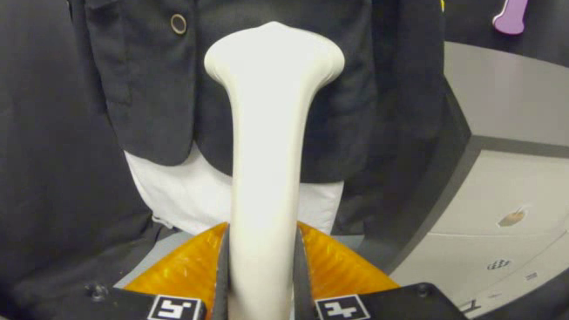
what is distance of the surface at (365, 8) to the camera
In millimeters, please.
roughly 202 mm
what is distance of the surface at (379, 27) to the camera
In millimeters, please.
roughly 230 mm
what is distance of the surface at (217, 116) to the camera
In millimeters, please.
roughly 282 mm
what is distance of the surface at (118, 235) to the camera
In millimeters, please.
roughly 1220 mm
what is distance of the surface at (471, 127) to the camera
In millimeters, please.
roughly 198 mm
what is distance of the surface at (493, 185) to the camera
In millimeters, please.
roughly 230 mm
